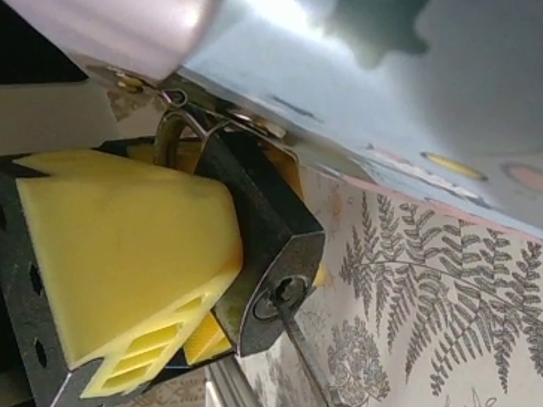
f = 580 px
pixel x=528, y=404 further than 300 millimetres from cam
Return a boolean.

false

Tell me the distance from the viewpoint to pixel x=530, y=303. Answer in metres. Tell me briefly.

From where the picture was taken, pixel x=530, y=303 is about 0.163 metres away.

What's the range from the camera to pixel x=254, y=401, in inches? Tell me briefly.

The estimated depth of pixel x=254, y=401 from the camera is 19.9 inches.

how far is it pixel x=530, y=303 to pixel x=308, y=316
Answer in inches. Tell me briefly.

The real-world distance between pixel x=530, y=303 and pixel x=308, y=316 is approximately 8.2 inches.

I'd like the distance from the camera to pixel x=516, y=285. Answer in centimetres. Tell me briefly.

The camera sees pixel x=516, y=285 at a depth of 16.9 centimetres.

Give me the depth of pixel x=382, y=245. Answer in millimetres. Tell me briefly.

The distance between the lens and pixel x=382, y=245 is 258 millimetres.

